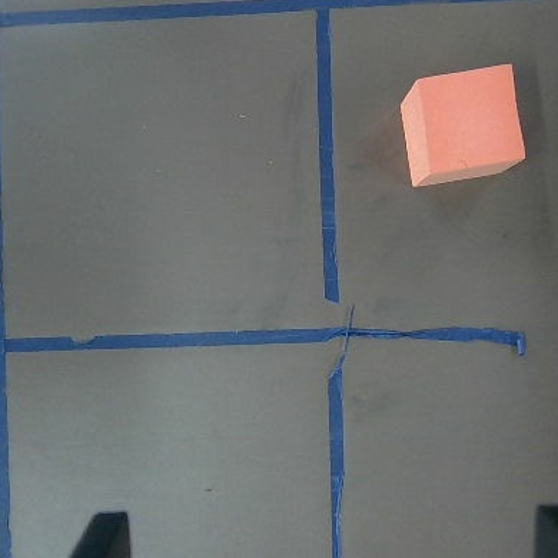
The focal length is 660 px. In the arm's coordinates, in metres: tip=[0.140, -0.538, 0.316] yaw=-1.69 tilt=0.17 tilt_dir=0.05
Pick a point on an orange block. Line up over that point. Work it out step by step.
Orange block: at (462, 126)
Going straight down, the gripper lands at: (314, 395)
Offset right in the image: about 0.095 m
Offset up in the image: about 0.169 m
Image right, in the arm's axes = (cos(yaw), sin(yaw)) = (cos(-1.69), sin(-1.69)) = (-0.119, -0.993)
Image up, in the arm's axes = (-sin(yaw), cos(yaw)) = (0.993, -0.119)
Move = offset right * image right + offset up * image up = 0.095 * (-0.119, -0.993) + 0.169 * (0.993, -0.119) = (0.157, -0.114) m
Goal = tip + move = (0.140, -0.538) + (0.157, -0.114) = (0.297, -0.652) m
Distance to move = sqrt(0.157^2 + (-0.114)^2) = 0.194 m
Lined up to begin with (within 0.02 m)? 0.194 >= 0.02, so no
